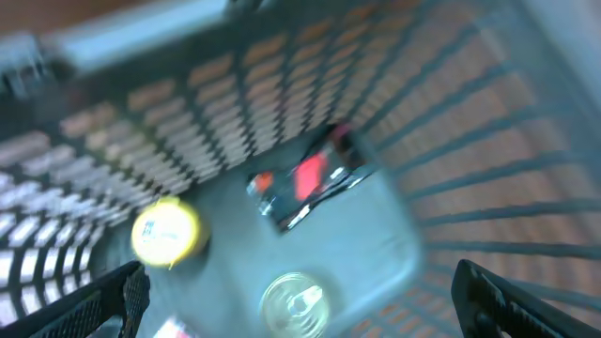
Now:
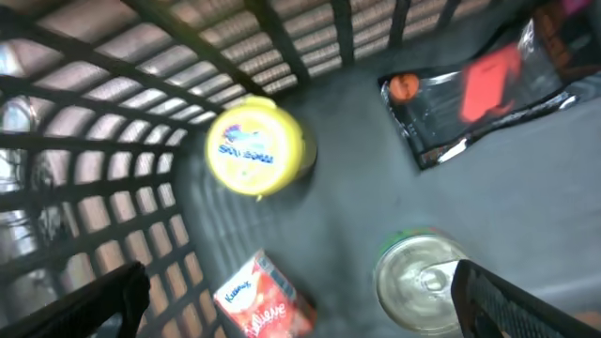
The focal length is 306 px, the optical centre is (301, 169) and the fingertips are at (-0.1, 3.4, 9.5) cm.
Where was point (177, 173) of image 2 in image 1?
[96, 262]
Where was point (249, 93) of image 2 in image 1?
[158, 195]
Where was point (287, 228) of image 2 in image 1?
[195, 293]
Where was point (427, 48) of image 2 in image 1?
[273, 156]
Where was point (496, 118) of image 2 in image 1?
[317, 195]
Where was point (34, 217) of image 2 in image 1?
out of view
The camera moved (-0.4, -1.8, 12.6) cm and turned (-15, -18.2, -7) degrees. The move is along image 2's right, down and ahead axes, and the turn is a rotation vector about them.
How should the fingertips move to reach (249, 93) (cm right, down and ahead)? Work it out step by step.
Same point in image 1: (158, 195)
Lens distortion: small, but the parallax is too slight for a reliable depth
Depth ≈ 23.1 cm
Right of the camera = (x - centre x) × depth / focal length = (249 - 301) × 23.1 / 306 = -3.9 cm
Down from the camera = (y - centre y) × depth / focal length = (93 - 169) × 23.1 / 306 = -5.7 cm
Offset = (right, down, depth) - fingertips = (-3.9, -5.7, 23.1) - (-0.1, 3.4, 9.5) = (-3.8, -9.1, 13.6) cm
Would the fingertips close on that exact spot? no
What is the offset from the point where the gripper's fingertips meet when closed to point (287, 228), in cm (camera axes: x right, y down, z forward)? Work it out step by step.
Same point in image 1: (195, 293)
Lens distortion: small
Without the rotation = (195, 293) rotated by (15, 18.2, 7) degrees = (292, 196)
Disparity in y = 196 - 228 = -32 px
Pixels from centre = 196 - 169 = 27 px
Depth = (focal length × move down - pixels from centre × move ahead) / disparity = (306 × (-1.8) - 27 × 12.6) / (-32) = (-550.8 - 340.2) / (-32) = -891 / (-32) = 27.8 cm
Right of the camera = (x - centre x) × depth / focal length = (287 - 301) × 27.8 / 306 = -1.3 cm
Down from the camera = (y - centre y) × depth / focal length = (228 - 169) × 27.8 / 306 = 5.4 cm
Offset = (right, down, depth) - fingertips = (-1.3, 5.4, 27.8) - (-0.1, 3.4, 9.5) = (-1.2, 2.0, 18.3) cm
Would the fingertips close on that exact spot? no
